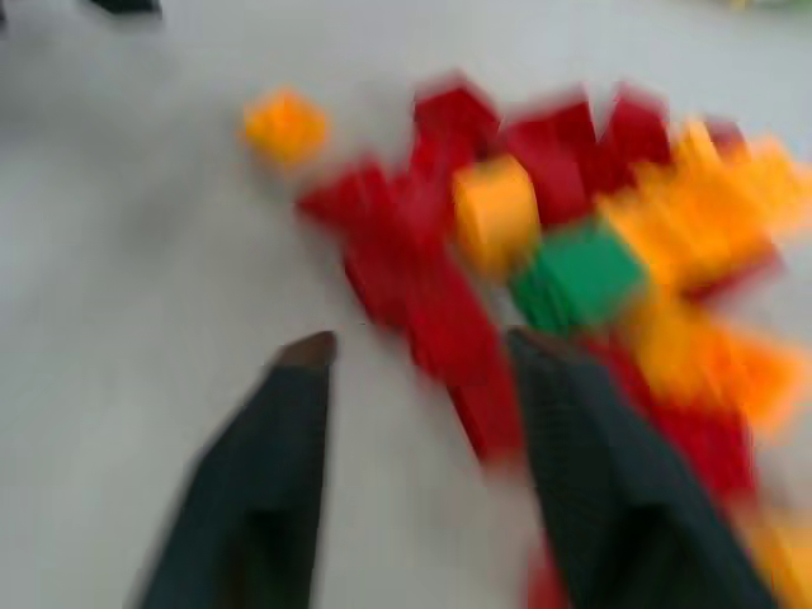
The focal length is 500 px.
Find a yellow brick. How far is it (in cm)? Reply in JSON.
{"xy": [495, 199], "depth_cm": 18.6}
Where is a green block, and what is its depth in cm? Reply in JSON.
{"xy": [581, 275], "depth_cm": 16.6}
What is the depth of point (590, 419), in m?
0.07
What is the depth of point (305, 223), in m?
0.21
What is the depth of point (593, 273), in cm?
16.7
